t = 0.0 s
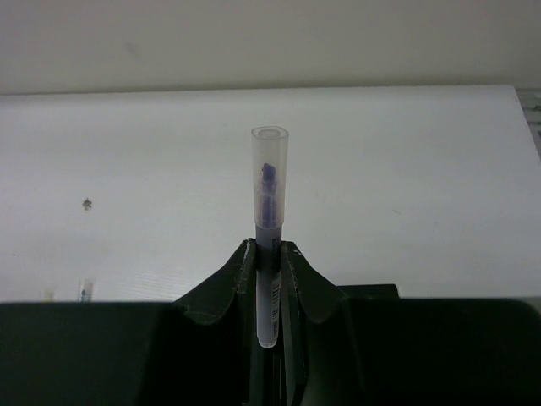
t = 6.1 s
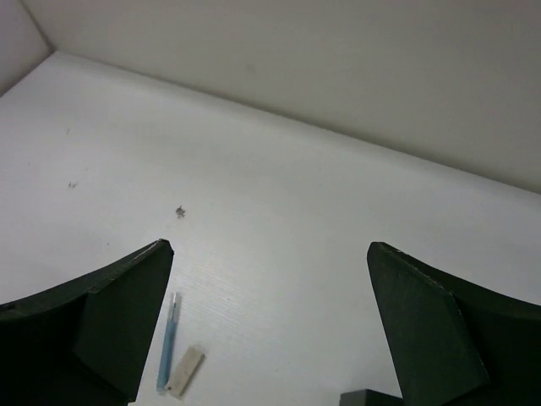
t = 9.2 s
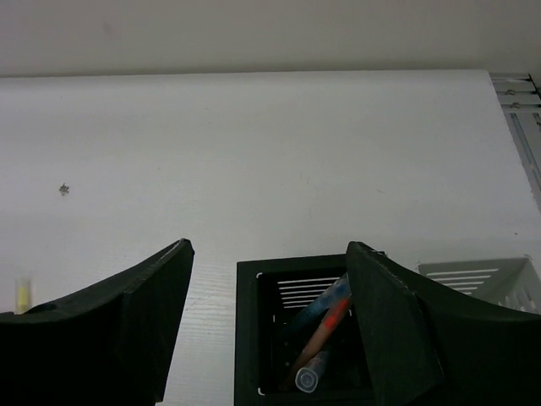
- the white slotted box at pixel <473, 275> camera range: 24.4 centimeters
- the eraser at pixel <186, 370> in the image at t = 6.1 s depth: 39.9 centimeters
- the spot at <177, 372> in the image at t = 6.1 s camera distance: 39.8 centimeters
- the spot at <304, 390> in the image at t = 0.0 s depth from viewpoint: 6.5 centimeters
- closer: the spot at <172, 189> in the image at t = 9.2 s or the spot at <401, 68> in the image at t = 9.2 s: The spot at <172, 189> in the image at t = 9.2 s
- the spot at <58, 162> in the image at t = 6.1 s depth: 58.6 centimeters
